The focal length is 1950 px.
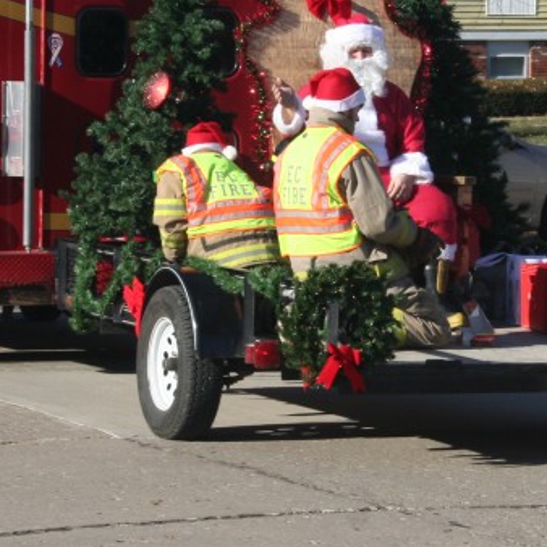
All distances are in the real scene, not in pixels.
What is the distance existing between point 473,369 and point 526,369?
10.6 inches

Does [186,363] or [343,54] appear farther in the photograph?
[343,54]

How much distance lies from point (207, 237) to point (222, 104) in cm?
231

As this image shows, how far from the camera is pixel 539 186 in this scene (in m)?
20.7

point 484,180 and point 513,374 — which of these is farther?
point 484,180

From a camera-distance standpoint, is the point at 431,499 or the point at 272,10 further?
the point at 272,10

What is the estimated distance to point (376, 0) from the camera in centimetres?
1145

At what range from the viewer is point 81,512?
7806 millimetres

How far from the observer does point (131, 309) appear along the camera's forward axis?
10.0 m

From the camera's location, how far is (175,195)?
32.5ft

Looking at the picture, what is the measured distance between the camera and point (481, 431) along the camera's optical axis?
1017cm

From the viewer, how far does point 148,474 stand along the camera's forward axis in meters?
8.58

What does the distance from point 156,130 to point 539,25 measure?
33.2 metres

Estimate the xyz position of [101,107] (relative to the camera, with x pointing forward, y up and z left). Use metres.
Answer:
(11.69, 0.99, 1.03)

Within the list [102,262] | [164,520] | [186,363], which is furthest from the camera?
[102,262]

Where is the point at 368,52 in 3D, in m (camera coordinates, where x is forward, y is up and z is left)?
(10.74, 1.22, -0.52)

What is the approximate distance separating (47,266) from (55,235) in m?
0.23

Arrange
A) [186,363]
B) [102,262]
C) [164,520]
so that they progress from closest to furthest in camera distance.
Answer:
[164,520] < [186,363] < [102,262]

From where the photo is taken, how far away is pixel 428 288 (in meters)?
9.07

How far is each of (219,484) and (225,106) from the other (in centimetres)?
409

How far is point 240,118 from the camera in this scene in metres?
12.0

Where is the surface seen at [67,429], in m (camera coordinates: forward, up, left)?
(9.83, -0.78, 1.03)

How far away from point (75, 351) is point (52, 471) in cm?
468
